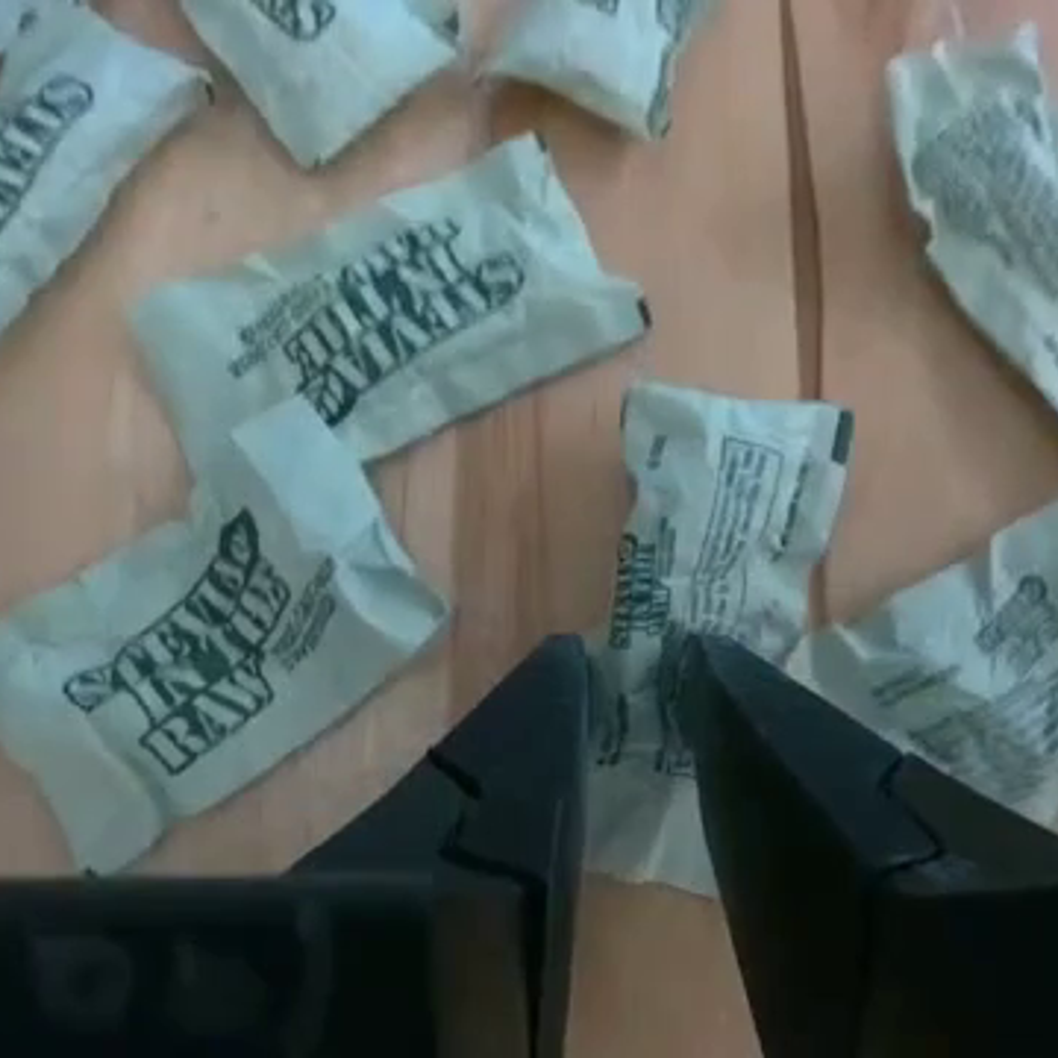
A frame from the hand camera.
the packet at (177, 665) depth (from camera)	10.7 cm
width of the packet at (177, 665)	3.1 cm
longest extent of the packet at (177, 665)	4.9 cm
